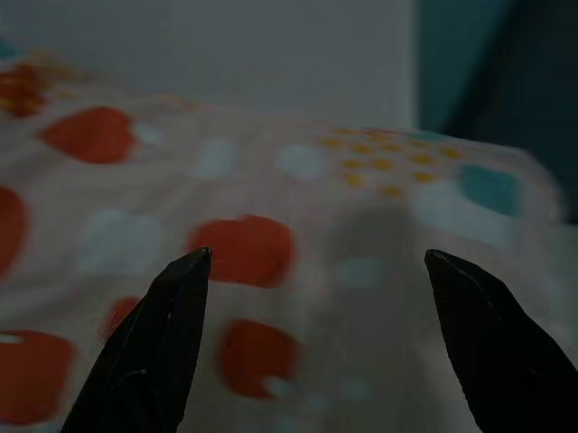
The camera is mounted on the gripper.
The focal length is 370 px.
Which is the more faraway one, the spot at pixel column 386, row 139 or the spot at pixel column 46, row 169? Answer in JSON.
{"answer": "spot at pixel column 386, row 139"}

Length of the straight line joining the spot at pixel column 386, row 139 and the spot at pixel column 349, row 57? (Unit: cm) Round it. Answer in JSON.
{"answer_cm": 10}

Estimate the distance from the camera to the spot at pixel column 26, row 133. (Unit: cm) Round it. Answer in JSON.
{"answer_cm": 26}

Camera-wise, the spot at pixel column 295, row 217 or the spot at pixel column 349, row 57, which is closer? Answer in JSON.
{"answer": "spot at pixel column 295, row 217"}

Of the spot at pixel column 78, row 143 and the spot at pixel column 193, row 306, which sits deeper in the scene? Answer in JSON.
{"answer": "spot at pixel column 78, row 143"}

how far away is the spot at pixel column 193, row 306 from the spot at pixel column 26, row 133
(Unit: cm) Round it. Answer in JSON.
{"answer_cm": 24}

